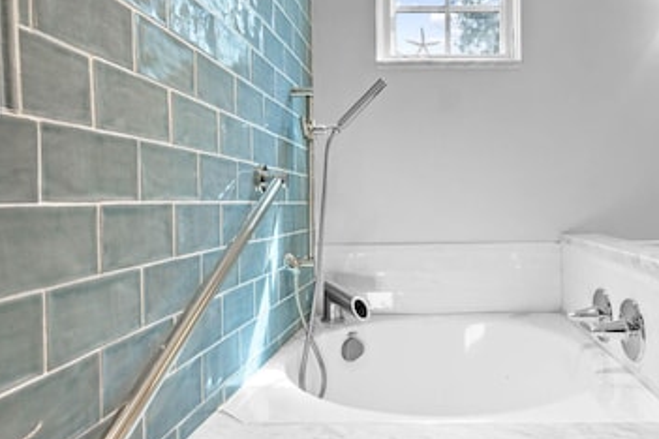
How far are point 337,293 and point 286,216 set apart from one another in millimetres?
376

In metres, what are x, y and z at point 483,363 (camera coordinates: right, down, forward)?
(0.57, 0.53, 2.18)

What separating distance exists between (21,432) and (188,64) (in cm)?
71

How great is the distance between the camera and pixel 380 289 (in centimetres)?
248

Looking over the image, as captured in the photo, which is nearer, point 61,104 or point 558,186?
point 61,104

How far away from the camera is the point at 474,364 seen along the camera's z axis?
2.19m

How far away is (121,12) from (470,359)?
1.70 meters

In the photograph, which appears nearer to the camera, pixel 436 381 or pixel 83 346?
pixel 83 346

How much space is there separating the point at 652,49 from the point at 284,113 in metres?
1.53

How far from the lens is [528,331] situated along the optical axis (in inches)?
83.7

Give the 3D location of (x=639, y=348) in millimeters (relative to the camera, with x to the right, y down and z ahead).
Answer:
(782, 328, 1438)

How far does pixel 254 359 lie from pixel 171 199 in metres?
0.68

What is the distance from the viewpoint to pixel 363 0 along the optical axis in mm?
2470

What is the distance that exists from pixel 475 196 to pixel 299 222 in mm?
722

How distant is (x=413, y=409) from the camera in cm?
218

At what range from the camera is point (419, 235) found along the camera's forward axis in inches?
97.2

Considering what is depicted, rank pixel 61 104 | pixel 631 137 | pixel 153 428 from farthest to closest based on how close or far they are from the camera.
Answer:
pixel 631 137
pixel 153 428
pixel 61 104

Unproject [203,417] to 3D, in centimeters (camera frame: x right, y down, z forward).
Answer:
(-25, 41, 133)

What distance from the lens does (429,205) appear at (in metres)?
2.46

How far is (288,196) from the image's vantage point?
2083 millimetres

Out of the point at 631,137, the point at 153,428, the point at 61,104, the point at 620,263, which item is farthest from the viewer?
the point at 631,137

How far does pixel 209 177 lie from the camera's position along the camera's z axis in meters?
1.33

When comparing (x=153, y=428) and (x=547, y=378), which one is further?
(x=547, y=378)
